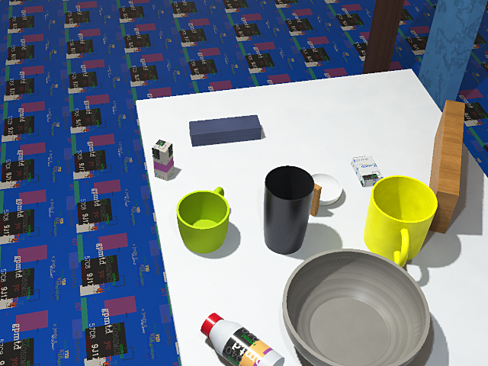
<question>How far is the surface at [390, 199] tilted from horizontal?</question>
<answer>88°</answer>
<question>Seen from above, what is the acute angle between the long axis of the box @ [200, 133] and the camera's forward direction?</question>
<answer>77°</answer>
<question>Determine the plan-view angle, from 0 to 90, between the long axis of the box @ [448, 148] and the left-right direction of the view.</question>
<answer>74°</answer>
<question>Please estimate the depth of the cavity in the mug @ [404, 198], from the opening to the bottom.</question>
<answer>83 millimeters</answer>
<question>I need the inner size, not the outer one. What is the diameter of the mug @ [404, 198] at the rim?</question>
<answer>84 millimeters</answer>
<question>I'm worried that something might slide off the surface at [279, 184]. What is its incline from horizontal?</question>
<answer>89°</answer>
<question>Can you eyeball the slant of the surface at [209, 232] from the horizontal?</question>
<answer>89°</answer>
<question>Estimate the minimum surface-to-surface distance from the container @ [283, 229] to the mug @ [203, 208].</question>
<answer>47 millimeters</answer>
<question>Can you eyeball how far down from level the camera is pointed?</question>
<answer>45°</answer>
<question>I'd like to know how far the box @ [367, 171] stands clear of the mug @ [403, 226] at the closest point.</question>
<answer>67 millimeters</answer>
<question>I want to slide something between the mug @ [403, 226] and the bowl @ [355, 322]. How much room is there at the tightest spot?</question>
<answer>19 millimeters</answer>
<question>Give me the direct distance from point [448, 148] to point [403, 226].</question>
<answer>180 millimeters</answer>
